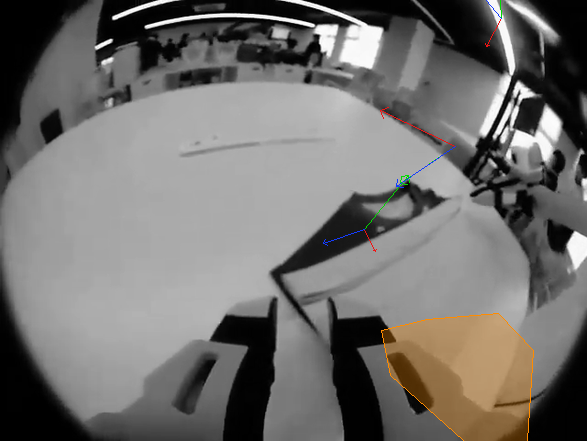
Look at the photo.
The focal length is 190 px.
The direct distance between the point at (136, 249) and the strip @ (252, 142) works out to 243 mm.
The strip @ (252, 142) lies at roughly 307 mm from the camera.
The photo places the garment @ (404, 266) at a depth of 183 mm.
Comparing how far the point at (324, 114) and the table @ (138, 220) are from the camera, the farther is the point at (324, 114).
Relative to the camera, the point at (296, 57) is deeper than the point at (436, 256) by 1588 mm.
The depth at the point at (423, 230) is 221 mm.
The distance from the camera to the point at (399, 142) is 468 mm.
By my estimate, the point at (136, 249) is 142 mm from the camera.
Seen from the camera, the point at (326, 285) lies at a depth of 148 mm.
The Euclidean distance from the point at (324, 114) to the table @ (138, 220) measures 501 mm.
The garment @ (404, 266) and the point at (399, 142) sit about 419 mm from each other.
